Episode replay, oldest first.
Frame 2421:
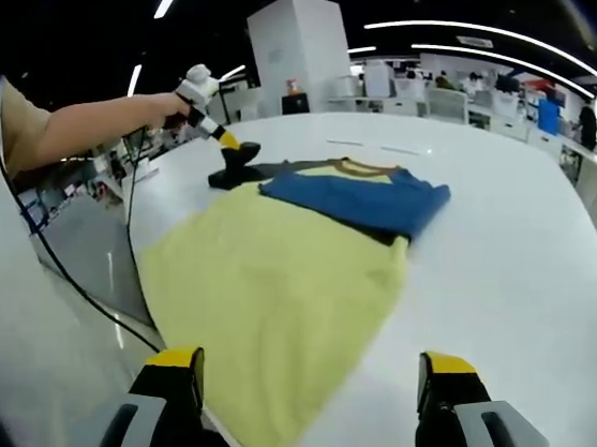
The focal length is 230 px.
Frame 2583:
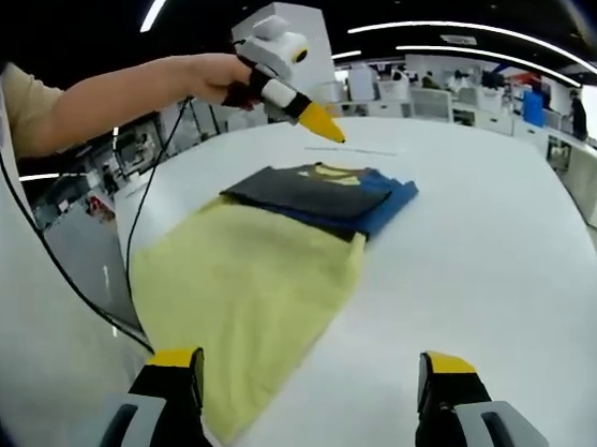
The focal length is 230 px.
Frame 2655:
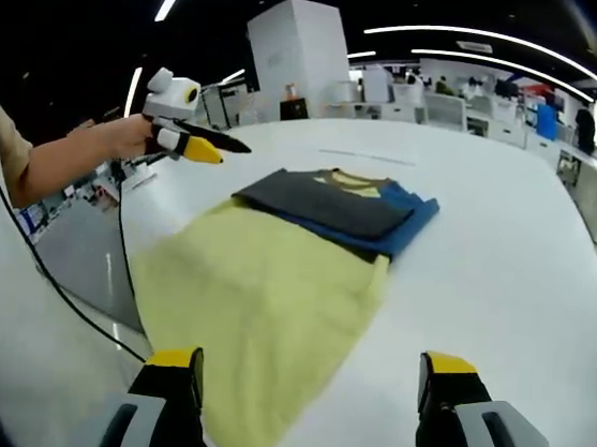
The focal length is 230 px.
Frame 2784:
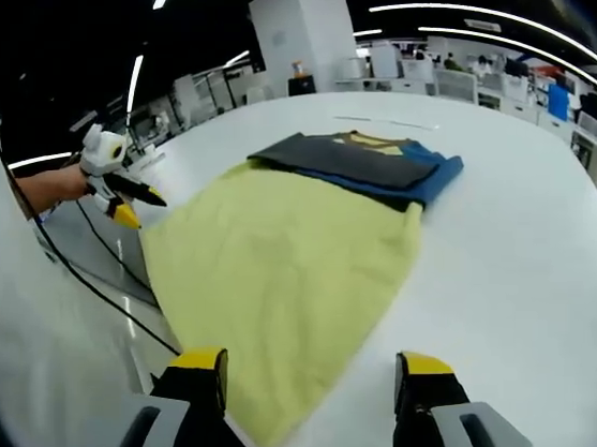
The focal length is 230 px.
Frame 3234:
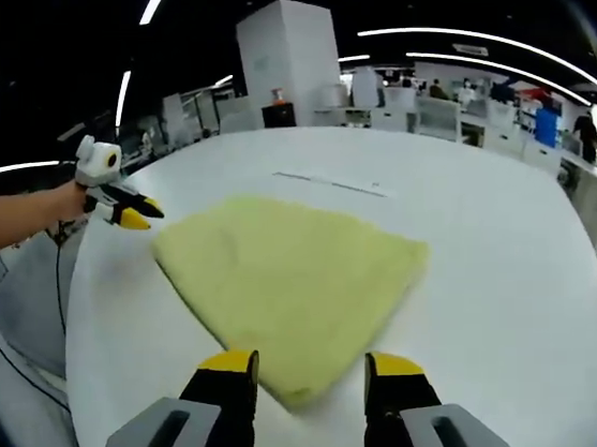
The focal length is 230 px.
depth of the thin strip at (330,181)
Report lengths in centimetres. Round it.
Roughly 43 cm.

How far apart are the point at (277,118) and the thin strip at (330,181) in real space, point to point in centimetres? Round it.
Roughly 249 cm.

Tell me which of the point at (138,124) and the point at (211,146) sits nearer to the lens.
The point at (211,146).

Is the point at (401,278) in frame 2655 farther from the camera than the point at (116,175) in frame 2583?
No.

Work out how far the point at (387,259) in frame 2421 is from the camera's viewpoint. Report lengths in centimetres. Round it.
Roughly 21 cm.

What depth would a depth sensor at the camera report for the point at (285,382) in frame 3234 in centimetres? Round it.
Roughly 13 cm.

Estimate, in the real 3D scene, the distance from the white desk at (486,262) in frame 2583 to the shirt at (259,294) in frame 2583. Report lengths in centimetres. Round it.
Roughly 23 cm.

